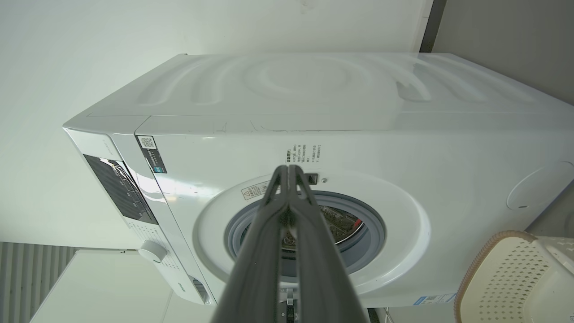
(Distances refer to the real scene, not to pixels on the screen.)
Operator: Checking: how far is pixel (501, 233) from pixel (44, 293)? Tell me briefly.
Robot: Just about 232.8 cm.
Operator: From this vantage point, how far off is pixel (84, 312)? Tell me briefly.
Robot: 121.6 cm from the camera.
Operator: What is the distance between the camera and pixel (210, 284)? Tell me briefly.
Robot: It's about 56.3 cm away.
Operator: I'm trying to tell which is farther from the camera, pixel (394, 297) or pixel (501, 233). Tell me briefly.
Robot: Pixel (394, 297) is further away.
